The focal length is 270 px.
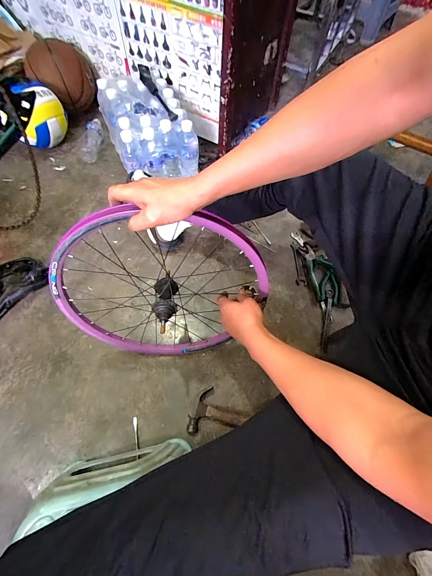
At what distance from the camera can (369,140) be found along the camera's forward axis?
0.289m

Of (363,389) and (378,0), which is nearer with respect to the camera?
(363,389)

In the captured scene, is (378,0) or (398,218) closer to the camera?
(398,218)

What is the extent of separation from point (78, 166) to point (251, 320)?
933 millimetres

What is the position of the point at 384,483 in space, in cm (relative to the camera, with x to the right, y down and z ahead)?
(14.8, 17.2, 23.6)

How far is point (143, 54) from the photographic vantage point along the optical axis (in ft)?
2.978

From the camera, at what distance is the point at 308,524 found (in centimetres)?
26.6

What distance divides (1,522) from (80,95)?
1319 mm

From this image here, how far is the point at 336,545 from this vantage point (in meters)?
0.258

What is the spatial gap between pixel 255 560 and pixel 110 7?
52.37 inches

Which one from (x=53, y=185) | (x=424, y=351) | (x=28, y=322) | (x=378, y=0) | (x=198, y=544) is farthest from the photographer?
(x=378, y=0)

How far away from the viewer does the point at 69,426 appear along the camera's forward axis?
619 mm

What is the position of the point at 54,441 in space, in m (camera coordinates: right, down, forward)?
(-0.366, 0.347, 0.607)

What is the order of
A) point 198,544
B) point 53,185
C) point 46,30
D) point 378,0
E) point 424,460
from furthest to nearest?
1. point 378,0
2. point 46,30
3. point 53,185
4. point 198,544
5. point 424,460

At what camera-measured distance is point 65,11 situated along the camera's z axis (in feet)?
3.022

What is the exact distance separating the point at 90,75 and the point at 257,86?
626 millimetres

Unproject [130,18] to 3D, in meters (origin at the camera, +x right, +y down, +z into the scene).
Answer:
(-0.262, -0.830, 0.824)

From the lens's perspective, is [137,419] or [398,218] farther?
[137,419]

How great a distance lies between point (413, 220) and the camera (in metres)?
0.408

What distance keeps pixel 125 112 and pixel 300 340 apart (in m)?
0.834

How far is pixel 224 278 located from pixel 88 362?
0.433 m

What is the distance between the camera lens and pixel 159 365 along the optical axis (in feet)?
2.238

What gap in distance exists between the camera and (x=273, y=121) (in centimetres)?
31.3
